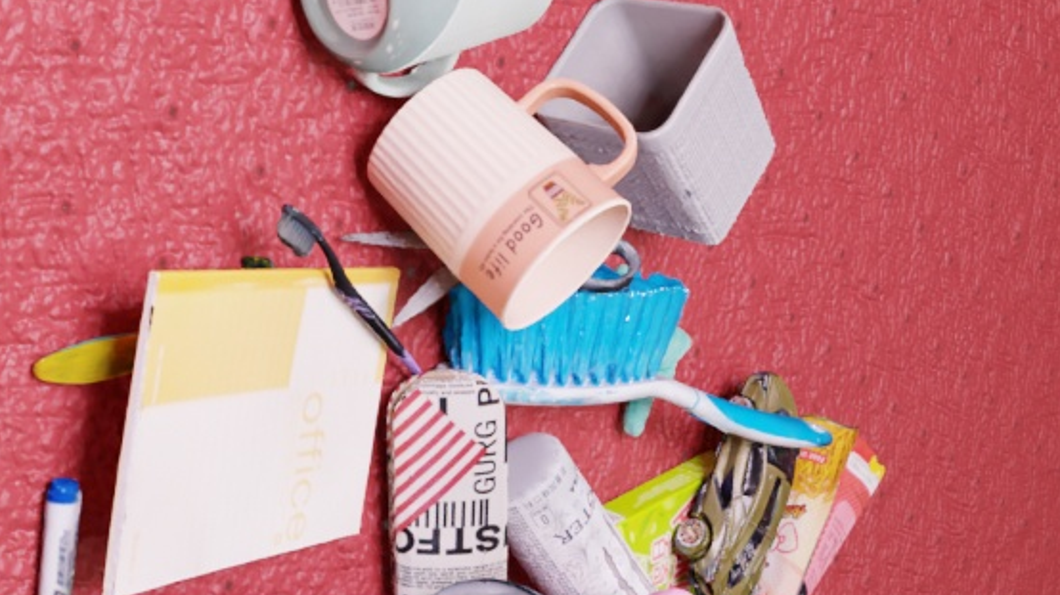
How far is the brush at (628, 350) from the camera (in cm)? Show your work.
Edges: (454, 367), (821, 427)
Physical span parallel to the image plane: about 21.5 cm
Apparent span = sqrt((821 - 454)^2 + (427 - 367)^2) = 372 px
Focal length: about 1760 px
Distance from the camera = focal length * physical span / apparent span = 1760 * 21.5 / 372 = 101.7 cm
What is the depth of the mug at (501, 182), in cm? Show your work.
Edges: (409, 98), (589, 278)
Physical span parallel to the image plane: about 12.6 cm
Apparent span = sqrt((589 - 409)^2 + (278 - 98)^2) = 255 px
Distance from the camera = focal length * physical span / apparent span = 1760 * 12.6 / 255 = 87.0 cm
